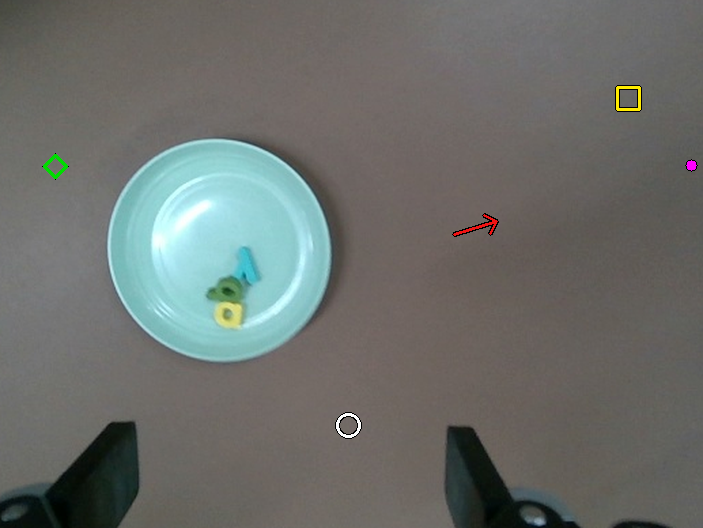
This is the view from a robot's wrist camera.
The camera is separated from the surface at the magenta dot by 47.0cm.
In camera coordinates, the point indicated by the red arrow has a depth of 47.9cm.
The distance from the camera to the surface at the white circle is 51.6cm.
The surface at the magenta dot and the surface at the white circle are 39.1cm apart.
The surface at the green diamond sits 46.9cm from the camera.
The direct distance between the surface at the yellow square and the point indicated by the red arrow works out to 15.4cm.
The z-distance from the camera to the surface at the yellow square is 46.0cm.
